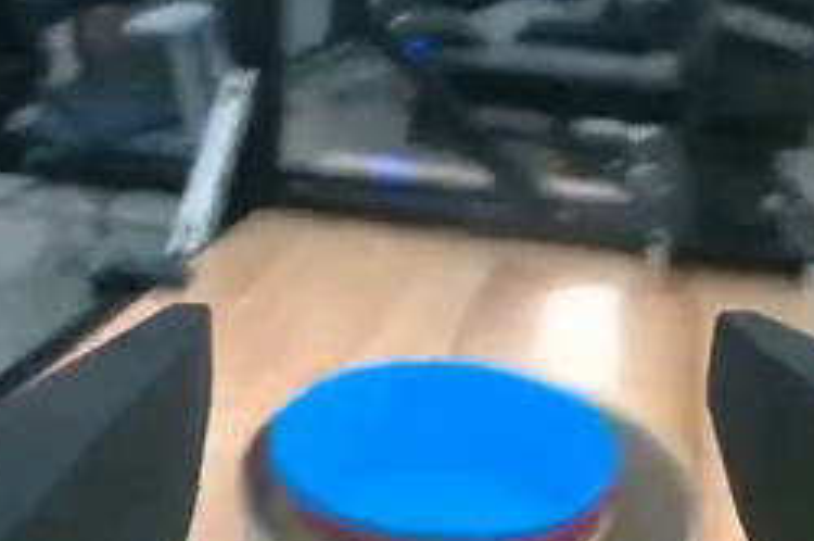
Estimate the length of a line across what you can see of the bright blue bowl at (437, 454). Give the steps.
Real span: about 11.7 cm
Opposite edges: (271, 454), (620, 454)
Span in pixels = 620 - 271 = 349 px
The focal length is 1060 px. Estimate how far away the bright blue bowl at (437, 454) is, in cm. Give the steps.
Depth = focal length * real span / span in pixels = 1060 * 11.7 / 349 = 35.5 cm
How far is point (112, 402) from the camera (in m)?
0.081
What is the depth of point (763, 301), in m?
0.687
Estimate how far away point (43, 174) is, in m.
0.878
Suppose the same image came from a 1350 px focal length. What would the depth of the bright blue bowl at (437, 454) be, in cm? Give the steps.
Depth = focal length * real span / span in pixels = 1350 * 11.7 / 349 = 45.3 cm
